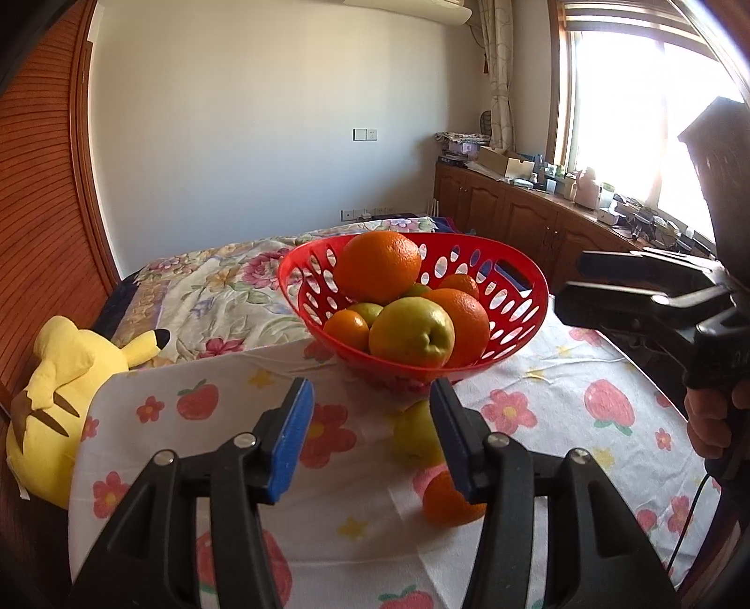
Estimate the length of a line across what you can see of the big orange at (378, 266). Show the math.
True size ≈ 8.5 cm
Opposite edges: (337, 261), (419, 272)
Size in pixels = √((419 - 337)² + (272 - 261)²) = 83 px
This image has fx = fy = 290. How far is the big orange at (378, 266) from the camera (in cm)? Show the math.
Depth = focal length · true size / size in pixels = 290 · 8.5 / 83 = 29.7 cm
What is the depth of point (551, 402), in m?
0.243
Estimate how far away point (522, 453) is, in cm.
6.8
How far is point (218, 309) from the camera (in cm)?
80.2
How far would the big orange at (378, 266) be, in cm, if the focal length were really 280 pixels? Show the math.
Depth = focal length · true size / size in pixels = 280 · 8.5 / 83 = 28.7 cm
